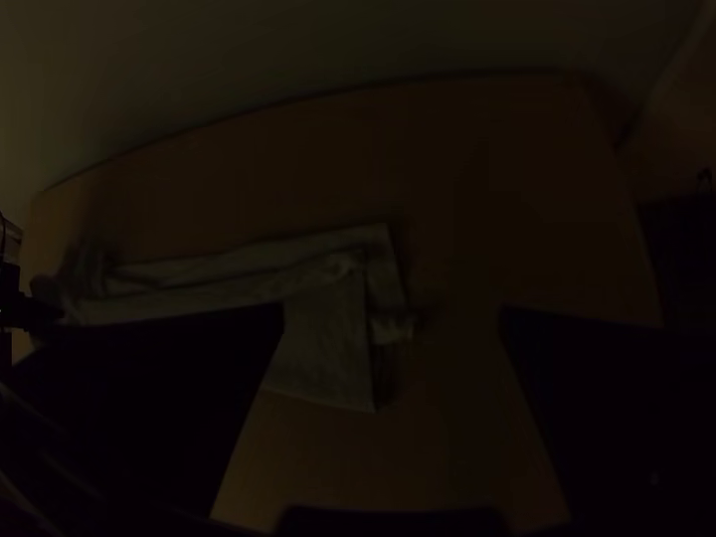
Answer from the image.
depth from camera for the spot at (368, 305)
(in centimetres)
Around 33.5cm.

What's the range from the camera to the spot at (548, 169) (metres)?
0.334m.

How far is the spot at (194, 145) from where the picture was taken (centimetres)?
Estimated at 44.5cm.

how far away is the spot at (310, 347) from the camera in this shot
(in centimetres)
Its depth is about 33.5cm.

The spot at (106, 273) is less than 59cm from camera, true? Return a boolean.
True

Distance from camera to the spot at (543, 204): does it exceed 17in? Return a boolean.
False

